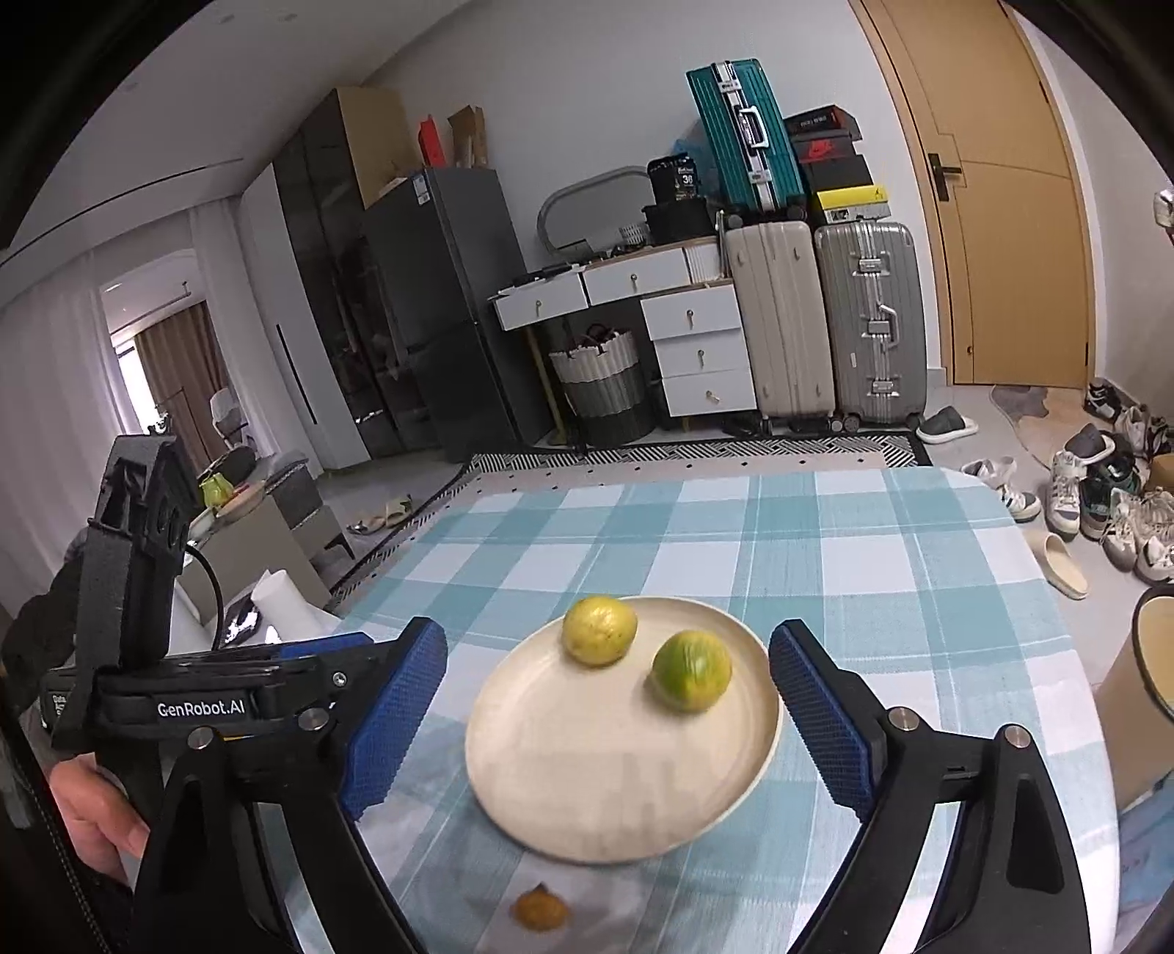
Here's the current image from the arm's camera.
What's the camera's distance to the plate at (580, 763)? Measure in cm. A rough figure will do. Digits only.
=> 24
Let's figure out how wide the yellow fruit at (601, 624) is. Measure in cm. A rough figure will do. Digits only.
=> 5
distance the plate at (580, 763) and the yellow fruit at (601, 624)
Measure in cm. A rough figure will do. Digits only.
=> 9
